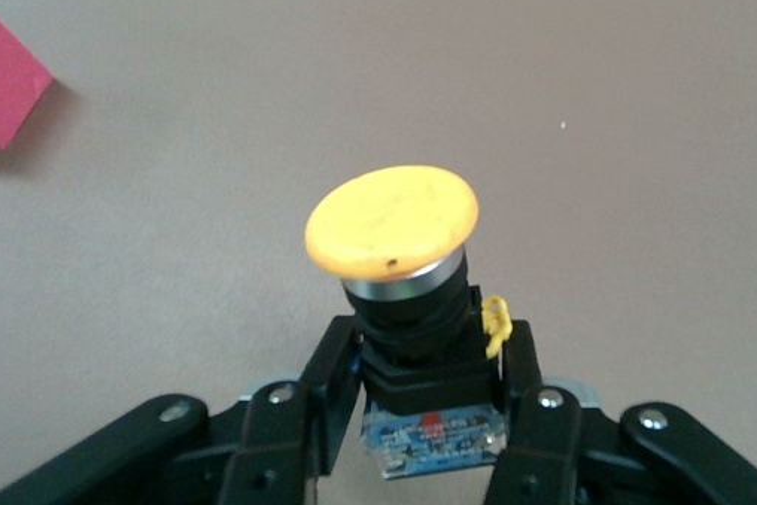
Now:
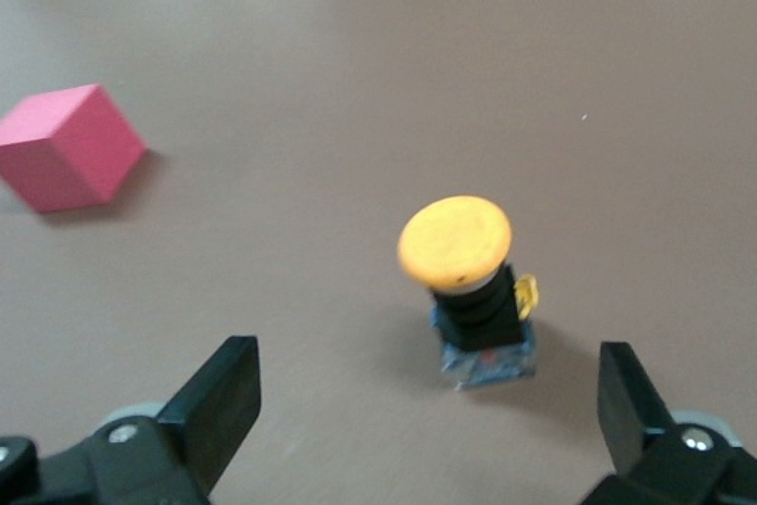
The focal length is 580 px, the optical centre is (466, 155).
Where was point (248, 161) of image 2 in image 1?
[173, 118]
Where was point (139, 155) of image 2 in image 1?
[44, 90]
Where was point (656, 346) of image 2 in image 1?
hidden
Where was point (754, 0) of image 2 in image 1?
out of view
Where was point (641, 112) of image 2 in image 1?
[628, 132]
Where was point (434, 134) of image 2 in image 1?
[392, 119]
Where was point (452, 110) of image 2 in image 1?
[415, 89]
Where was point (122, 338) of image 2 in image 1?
[18, 341]
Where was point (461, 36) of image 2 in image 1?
out of view
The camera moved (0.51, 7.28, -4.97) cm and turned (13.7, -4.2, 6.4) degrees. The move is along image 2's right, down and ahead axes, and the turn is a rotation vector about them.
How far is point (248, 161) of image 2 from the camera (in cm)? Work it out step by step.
In image 1: (173, 118)
Lens distortion: small
With the camera's turn undone = (173, 118) rotated by (-13.7, 4.2, -6.4) degrees = (225, 287)
Parallax in y = 287 − 161 = 126 px
Pixels from centre = 287 − 155 = 132 px
Depth = (focal length × move down − pixels from centre × move ahead) ÷ parallax = (580 × 7.28 − 132 × (-4.97)) ÷ 126 = (4222.4 − (-656.04)) ÷ 126 = 4878.44 ÷ 126 = 38.7 cm
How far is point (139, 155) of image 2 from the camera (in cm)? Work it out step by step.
In image 1: (44, 90)
Lens distortion: small
With the camera's turn undone = (44, 90) rotated by (-13.7, 4.2, -6.4) degrees = (105, 273)
Parallax in y = 273 − 155 = 118 px
Pixels from centre = 273 − 155 = 118 px
Depth = (focal length × move down − pixels from centre × move ahead) ÷ parallax = (580 × 7.28 − 118 × (-4.97)) ÷ 118 = (4222.4 − (-586.46)) ÷ 118 = 4808.86 ÷ 118 = 40.8 cm
